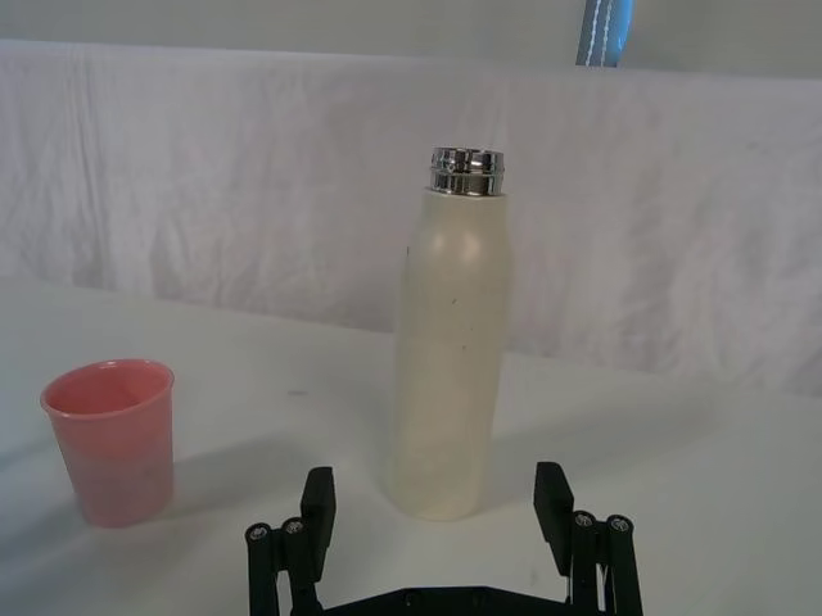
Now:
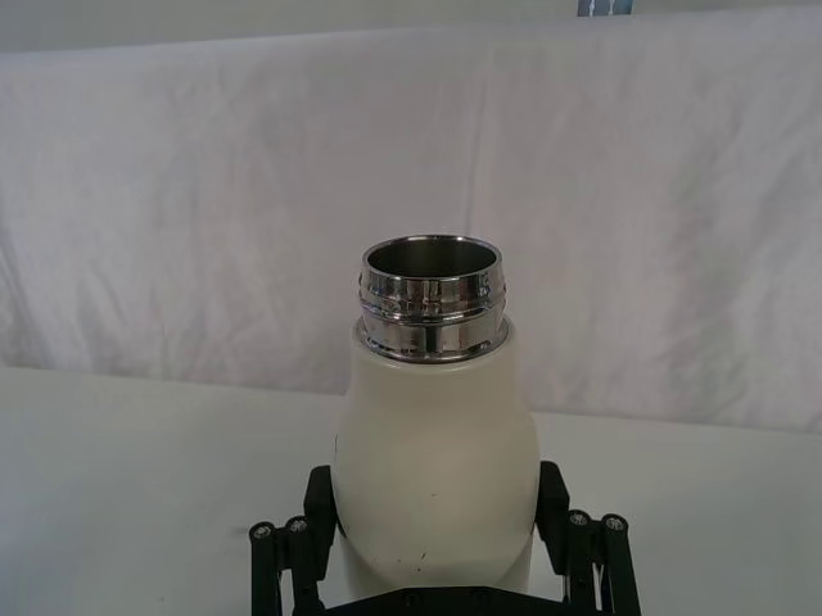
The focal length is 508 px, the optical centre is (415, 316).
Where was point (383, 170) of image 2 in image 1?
[419, 159]
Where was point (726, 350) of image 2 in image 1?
[665, 324]
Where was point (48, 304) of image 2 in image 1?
[127, 245]
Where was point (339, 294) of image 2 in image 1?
[371, 255]
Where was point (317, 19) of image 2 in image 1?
[370, 47]
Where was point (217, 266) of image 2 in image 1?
[276, 224]
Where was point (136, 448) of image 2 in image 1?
[209, 344]
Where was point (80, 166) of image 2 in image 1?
[179, 134]
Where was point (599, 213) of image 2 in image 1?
[576, 207]
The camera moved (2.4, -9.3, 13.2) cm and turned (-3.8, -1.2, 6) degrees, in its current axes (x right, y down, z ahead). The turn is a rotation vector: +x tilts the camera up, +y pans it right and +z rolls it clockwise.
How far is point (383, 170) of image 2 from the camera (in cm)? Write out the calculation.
In image 1: (419, 159)
Lens distortion: small
Without the rotation = (419, 159) rotated by (3.8, 1.2, -6) degrees = (411, 121)
Disparity in y = 121 - 170 = -49 px
Pixels from centre = 121 - 316 = -195 px
Depth = (focal length · move down - pixels from centre · move ahead) / disparity = (508 · (-9.3) - (-195) · 13.2) / (-49) = (-4724.4 - (-2574)) / (-49) = -2150.4 / (-49) = 43.9 cm
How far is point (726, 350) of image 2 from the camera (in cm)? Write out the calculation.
In image 1: (665, 324)
Lens distortion: small
Without the rotation = (665, 324) rotated by (3.8, 1.2, -6) degrees = (677, 263)
Disparity in y = 263 - 350 = -87 px
Pixels from centre = 263 - 316 = -53 px
Depth = (focal length · move down - pixels from centre · move ahead) / disparity = (508 · (-9.3) - (-53) · 13.2) / (-87) = (-4724.4 - (-699.6)) / (-87) = -4024.8 / (-87) = 46.3 cm
